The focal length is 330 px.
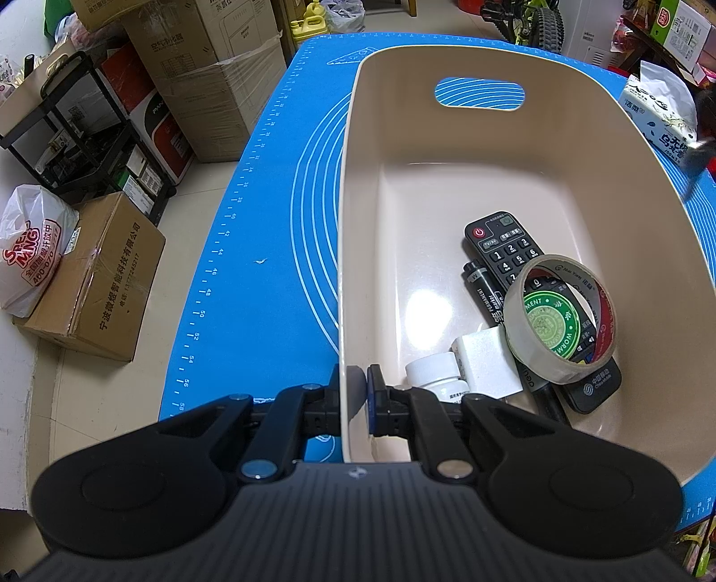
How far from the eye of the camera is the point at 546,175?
0.282 metres

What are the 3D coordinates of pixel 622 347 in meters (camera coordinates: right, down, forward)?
(0.202, 0.042, 0.196)

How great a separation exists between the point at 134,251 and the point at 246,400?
0.898m

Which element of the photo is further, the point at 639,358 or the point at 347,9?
the point at 347,9

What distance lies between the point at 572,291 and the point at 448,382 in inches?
4.40

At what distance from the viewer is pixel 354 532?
4.2 centimetres

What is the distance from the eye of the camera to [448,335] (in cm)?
23.5

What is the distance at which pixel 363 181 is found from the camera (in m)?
0.203

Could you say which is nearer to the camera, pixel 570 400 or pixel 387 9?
pixel 570 400

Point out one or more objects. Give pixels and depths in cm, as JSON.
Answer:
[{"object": "bin", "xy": [582, 148], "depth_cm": 23.0}]

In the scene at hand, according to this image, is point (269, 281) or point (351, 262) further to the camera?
point (269, 281)

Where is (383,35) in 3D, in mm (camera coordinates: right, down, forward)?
(40, -437, 443)

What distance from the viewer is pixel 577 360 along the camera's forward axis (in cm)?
17.9

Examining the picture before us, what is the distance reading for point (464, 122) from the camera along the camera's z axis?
265 mm

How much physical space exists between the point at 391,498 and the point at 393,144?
0.287 metres

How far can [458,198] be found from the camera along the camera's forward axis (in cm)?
28.4

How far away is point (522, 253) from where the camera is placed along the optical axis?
9.16 inches

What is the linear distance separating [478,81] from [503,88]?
1.42 inches
